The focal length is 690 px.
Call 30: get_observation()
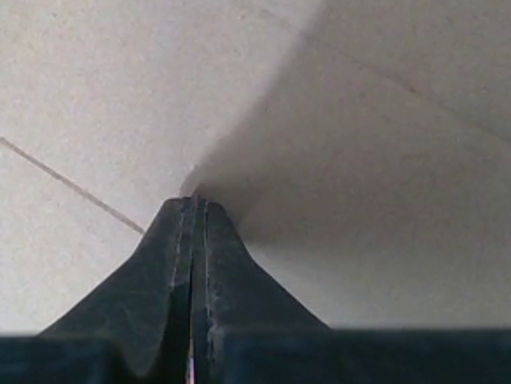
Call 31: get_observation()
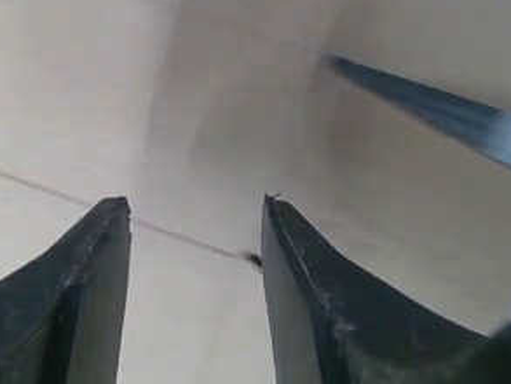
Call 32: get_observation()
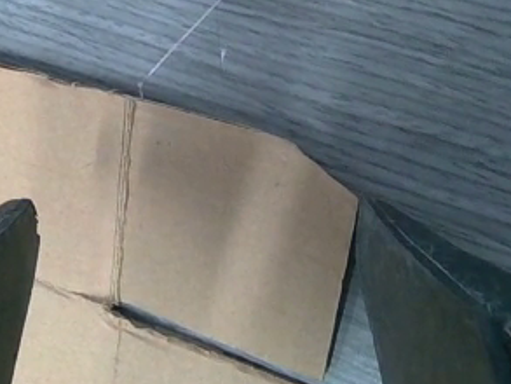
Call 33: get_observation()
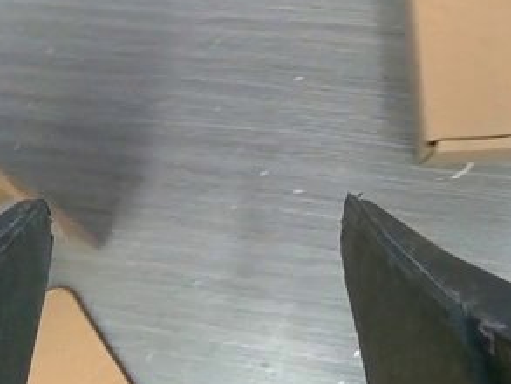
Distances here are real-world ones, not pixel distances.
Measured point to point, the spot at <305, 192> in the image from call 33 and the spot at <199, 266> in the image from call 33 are 7.2 centimeters apart.
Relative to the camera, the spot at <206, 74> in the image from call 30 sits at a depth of 13.2 centimeters.
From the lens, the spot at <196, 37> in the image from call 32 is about 15.9 centimeters away.
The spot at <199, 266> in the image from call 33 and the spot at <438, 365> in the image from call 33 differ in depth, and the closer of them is the spot at <438, 365> in the image from call 33.
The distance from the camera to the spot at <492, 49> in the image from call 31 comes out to 14.5 centimeters.
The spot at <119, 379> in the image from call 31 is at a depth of 21.8 centimeters.
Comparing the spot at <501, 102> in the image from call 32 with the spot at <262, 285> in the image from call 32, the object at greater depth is the spot at <262, 285> in the image from call 32.
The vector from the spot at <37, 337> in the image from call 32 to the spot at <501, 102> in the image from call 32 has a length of 14.0 centimeters.
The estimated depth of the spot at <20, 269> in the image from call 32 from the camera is 13.7 centimeters.
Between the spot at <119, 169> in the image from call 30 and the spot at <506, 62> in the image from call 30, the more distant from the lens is the spot at <119, 169> in the image from call 30.
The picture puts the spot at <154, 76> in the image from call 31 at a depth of 16.0 centimeters.
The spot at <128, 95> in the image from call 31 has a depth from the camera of 16.3 centimeters.
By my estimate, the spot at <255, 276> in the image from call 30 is 10.0 centimeters from the camera.
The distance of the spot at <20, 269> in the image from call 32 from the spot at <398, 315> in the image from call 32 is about 7.3 centimeters.
